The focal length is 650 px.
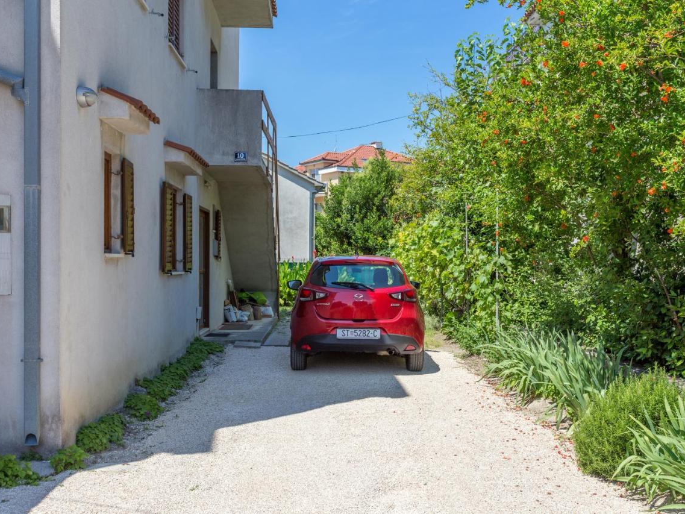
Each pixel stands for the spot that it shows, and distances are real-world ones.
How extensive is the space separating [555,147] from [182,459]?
13.7 feet

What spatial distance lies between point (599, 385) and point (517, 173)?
7.34 feet

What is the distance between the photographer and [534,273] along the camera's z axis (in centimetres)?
956

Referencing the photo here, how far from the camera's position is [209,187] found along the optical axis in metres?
12.4

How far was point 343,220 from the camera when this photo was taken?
32.9 meters

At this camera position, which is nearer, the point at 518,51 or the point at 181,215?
the point at 518,51

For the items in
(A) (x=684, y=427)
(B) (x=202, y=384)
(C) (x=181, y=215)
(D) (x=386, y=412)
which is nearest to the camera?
(A) (x=684, y=427)

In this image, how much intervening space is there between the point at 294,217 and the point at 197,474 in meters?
30.2

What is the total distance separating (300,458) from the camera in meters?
5.11

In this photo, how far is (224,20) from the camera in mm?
14141

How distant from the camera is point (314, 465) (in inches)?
195

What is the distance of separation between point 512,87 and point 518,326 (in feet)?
13.1

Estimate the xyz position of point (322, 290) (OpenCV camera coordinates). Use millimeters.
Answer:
(-275, 443, 8660)

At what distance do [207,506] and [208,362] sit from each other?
5531mm

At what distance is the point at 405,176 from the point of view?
2322cm

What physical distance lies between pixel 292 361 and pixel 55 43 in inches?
207

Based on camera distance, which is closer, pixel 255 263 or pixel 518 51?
pixel 518 51

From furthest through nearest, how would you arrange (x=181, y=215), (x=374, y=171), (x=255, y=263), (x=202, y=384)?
(x=374, y=171) → (x=255, y=263) → (x=181, y=215) → (x=202, y=384)

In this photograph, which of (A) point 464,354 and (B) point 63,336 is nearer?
(B) point 63,336

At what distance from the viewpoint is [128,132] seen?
650cm

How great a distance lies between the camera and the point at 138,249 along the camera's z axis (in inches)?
284

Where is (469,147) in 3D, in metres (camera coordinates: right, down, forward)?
(1.53, -1.32, 7.87)

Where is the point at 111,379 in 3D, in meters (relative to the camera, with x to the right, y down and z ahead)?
(-2.18, 1.16, 6.09)
